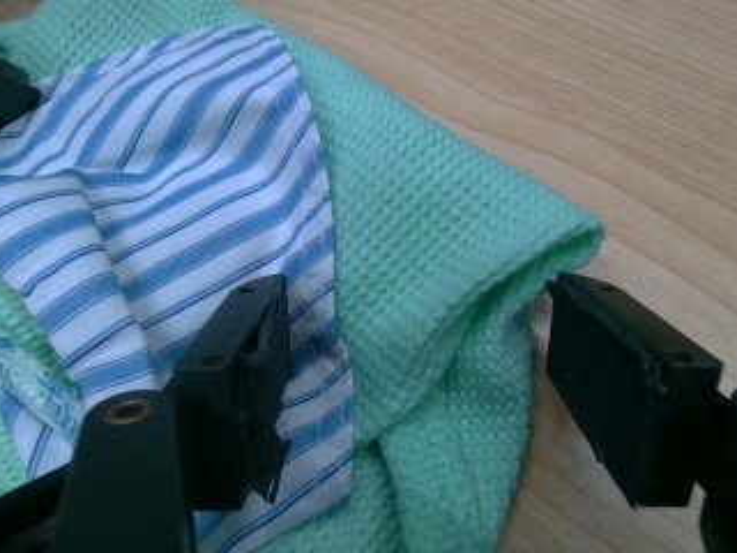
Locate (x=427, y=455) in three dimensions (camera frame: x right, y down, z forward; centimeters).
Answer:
(1.0, 2.9, 8.1)

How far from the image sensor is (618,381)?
0.070m

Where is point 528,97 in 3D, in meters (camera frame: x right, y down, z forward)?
(0.045, -0.051, 0.141)

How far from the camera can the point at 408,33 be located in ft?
0.507

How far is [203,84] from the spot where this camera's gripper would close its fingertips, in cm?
6.9

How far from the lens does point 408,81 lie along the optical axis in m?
0.145

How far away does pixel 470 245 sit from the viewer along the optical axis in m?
0.085

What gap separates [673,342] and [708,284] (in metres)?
0.061

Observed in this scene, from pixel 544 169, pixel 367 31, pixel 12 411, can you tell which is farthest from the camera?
pixel 367 31

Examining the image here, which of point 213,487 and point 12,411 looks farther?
point 12,411

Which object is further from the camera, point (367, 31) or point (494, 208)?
point (367, 31)

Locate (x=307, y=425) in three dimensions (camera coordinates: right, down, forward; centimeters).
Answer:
(-1.0, 2.4, 8.2)

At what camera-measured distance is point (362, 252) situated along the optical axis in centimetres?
9.0

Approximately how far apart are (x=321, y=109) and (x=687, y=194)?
0.308ft

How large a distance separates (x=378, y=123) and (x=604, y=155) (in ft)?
0.225

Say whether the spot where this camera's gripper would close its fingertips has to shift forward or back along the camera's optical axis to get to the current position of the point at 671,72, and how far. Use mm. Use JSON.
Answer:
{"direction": "forward", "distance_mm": 31}

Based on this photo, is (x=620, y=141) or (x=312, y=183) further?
(x=620, y=141)

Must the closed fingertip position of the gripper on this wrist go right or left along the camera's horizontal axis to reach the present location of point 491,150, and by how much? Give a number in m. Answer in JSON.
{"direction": "right", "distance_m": 0.022}

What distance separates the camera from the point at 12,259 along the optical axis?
91 millimetres

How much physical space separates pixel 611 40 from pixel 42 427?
174mm

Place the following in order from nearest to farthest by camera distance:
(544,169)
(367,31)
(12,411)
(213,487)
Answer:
(213,487) → (12,411) → (544,169) → (367,31)

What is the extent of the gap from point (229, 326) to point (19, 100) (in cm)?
8.1

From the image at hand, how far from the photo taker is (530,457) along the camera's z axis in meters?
0.100

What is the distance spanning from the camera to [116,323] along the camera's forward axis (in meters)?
0.081

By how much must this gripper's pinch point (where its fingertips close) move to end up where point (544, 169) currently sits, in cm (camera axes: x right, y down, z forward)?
(3.5, -3.4, 1.8)

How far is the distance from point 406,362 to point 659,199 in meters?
0.086

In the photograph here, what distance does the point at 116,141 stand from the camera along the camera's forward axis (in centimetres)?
10.1
